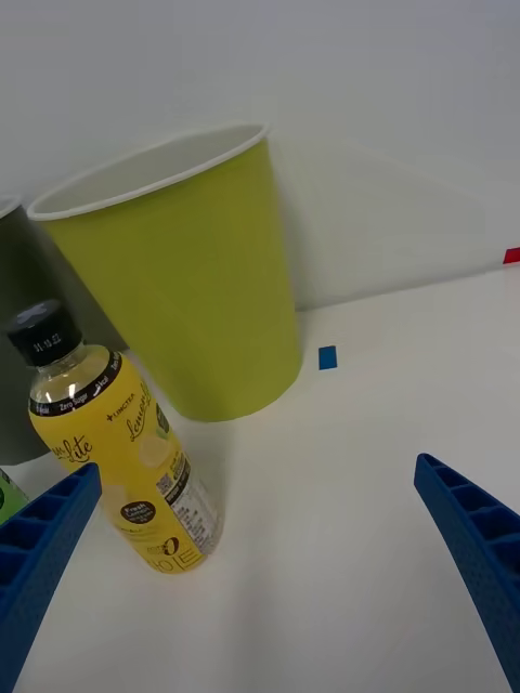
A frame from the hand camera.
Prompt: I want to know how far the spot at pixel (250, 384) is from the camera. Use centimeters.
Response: about 39.5 cm

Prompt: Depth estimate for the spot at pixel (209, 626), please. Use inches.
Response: about 10.6 in

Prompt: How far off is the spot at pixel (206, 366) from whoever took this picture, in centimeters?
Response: about 37.1 cm

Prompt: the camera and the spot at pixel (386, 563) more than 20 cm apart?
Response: yes

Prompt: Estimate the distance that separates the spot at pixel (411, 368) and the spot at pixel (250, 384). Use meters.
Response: about 0.154 m

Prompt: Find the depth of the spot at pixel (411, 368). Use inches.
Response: about 15.9 in

